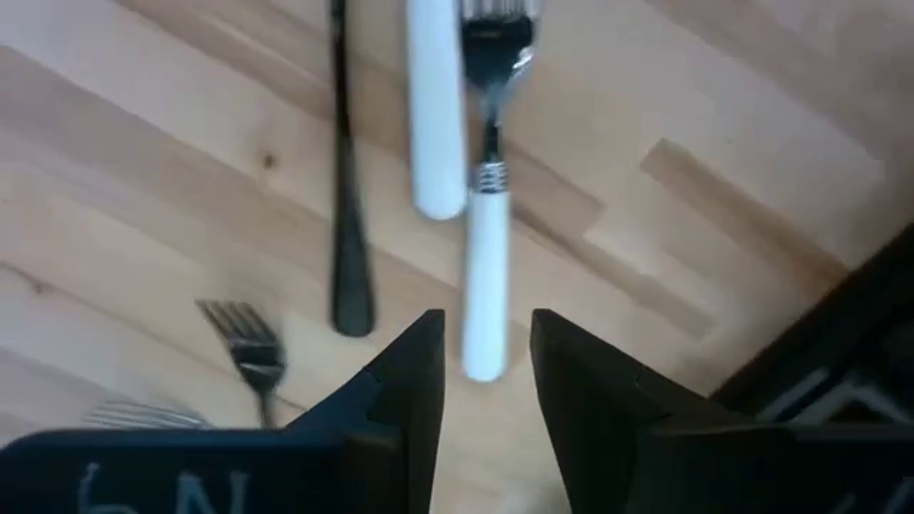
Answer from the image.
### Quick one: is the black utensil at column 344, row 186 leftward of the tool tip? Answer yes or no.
Yes.

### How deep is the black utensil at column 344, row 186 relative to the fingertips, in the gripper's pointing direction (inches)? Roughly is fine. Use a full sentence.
The remaining forward travel before the fingers are even with the black utensil at column 344, row 186 is 3 in.

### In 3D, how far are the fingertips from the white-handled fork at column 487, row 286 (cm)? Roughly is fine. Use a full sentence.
Distance from the claw tips to the white-handled fork at column 487, row 286 is estimated at 7 cm.

